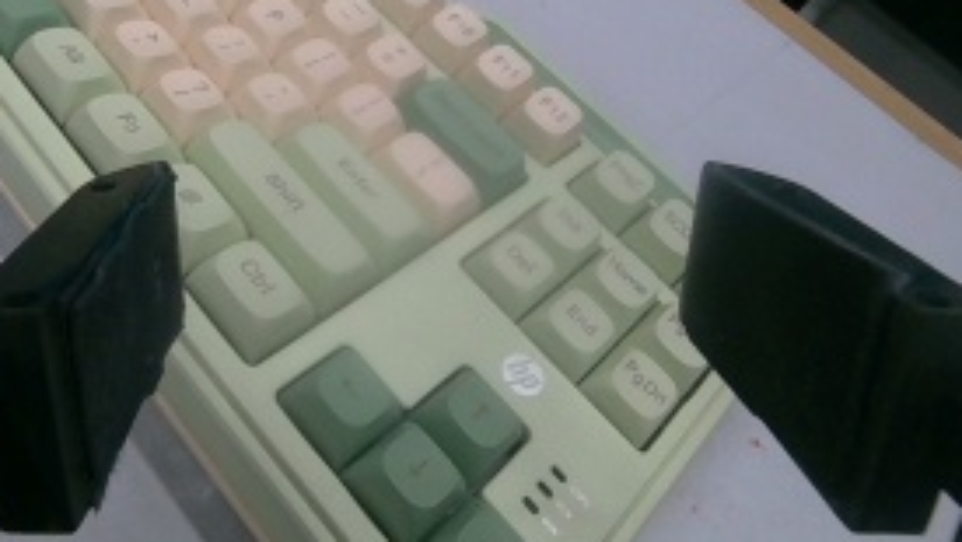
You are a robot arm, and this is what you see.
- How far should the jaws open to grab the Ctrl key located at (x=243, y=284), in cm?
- 2.2 cm.
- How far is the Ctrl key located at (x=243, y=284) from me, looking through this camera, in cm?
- 15.2 cm.
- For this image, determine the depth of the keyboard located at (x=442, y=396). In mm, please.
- 153 mm.
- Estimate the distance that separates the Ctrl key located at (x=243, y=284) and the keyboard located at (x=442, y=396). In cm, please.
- 4.6 cm.
